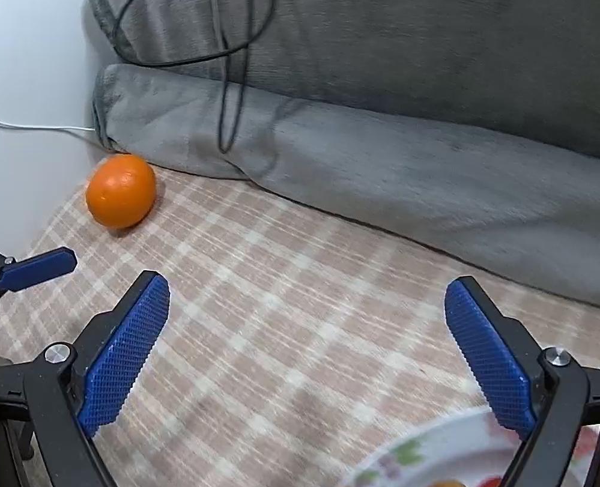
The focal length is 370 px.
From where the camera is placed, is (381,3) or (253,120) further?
(253,120)

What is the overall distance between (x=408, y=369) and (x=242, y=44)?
26.9 cm

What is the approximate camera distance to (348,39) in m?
0.212

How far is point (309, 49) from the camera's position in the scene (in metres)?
0.238

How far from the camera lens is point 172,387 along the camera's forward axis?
242mm

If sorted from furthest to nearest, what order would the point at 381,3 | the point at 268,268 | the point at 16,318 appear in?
the point at 16,318, the point at 268,268, the point at 381,3

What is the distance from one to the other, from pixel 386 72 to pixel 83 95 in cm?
37.6

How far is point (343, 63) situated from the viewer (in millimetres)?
233

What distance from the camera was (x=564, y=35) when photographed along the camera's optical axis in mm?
128

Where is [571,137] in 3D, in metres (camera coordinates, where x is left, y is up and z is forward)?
(-0.165, 0.056, 0.173)

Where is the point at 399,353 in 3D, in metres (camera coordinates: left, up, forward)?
(-0.061, -0.071, 0.220)

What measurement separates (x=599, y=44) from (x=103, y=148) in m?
0.524

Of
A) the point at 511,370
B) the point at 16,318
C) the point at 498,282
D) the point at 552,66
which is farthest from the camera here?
the point at 16,318

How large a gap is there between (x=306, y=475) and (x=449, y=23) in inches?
10.73

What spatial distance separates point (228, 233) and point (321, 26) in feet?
0.580

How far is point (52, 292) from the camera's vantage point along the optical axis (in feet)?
1.036

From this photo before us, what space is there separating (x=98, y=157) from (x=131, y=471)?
1.272 feet

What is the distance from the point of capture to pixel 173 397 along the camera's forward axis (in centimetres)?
23.7

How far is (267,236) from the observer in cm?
29.4

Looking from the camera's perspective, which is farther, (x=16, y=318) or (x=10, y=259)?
(x=16, y=318)

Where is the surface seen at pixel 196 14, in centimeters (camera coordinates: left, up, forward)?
(9.2, 19.3, 26.5)

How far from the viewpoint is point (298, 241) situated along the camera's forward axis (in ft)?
0.937
